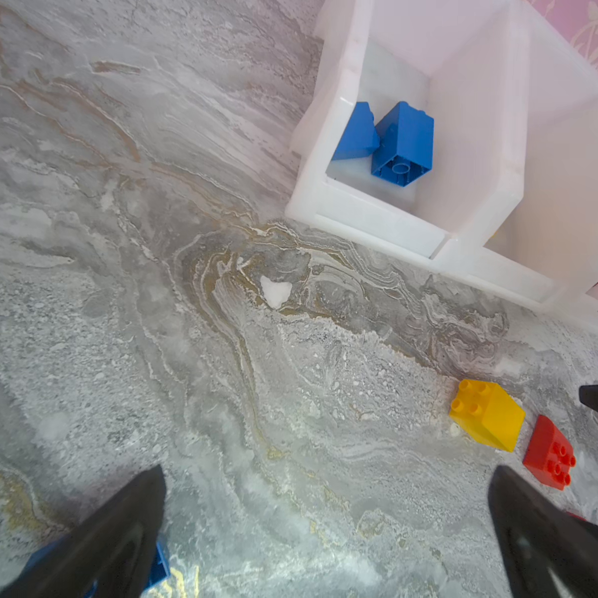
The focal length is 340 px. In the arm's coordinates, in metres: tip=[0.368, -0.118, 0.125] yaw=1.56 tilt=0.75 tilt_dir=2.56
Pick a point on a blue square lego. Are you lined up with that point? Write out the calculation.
Blue square lego: pixel (401, 163)
Spot straight below the gripper: (234, 414)
Offset right in the picture ~ 0.105 m
Offset up in the picture ~ 0.157 m
Picture right, in the arm's axes = (cos(yaw), sin(yaw)) = (cos(1.56), sin(1.56)) = (0.011, 1.000)
Picture up, in the arm's axes = (-sin(yaw), cos(yaw)) = (-1.000, 0.011)
Move = offset right * picture right + offset up * picture up = 0.105 * (0.011, 1.000) + 0.157 * (-1.000, 0.011) = (-0.156, 0.107) m
Goal = tip + move = (0.368, -0.118) + (-0.156, 0.107) = (0.212, -0.011) m
Length of the move = sqrt((-0.156)**2 + 0.107**2) = 0.189 m
Lined up (within 0.02 m)? 0.189 >= 0.02, so no
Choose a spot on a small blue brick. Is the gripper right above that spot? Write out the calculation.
Small blue brick: pixel (358, 144)
Spot straight below the gripper: (234, 414)
Offset right in the picture ~ 0.073 m
Offset up in the picture ~ 0.165 m
Picture right, in the arm's axes = (cos(yaw), sin(yaw)) = (cos(1.56), sin(1.56)) = (0.011, 1.000)
Picture up, in the arm's axes = (-sin(yaw), cos(yaw)) = (-1.000, 0.011)
Move = offset right * picture right + offset up * picture up = 0.073 * (0.011, 1.000) + 0.165 * (-1.000, 0.011) = (-0.164, 0.075) m
Goal = tip + move = (0.368, -0.118) + (-0.164, 0.075) = (0.204, -0.043) m
Length of the move = sqrt((-0.164)**2 + 0.075**2) = 0.180 m
Lined up (within 0.02 m)? 0.180 >= 0.02, so no
